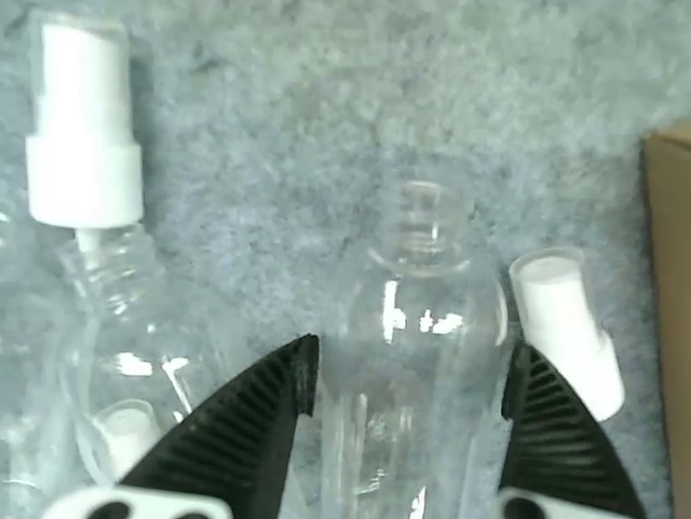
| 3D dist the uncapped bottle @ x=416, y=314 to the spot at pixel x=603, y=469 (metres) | 0.061 |
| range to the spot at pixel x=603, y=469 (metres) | 0.082 |
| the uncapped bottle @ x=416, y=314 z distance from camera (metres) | 0.134 |
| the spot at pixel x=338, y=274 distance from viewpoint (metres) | 0.130 |
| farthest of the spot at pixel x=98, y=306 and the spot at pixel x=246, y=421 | spot at pixel x=98, y=306 |
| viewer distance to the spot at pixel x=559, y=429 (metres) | 0.091 |
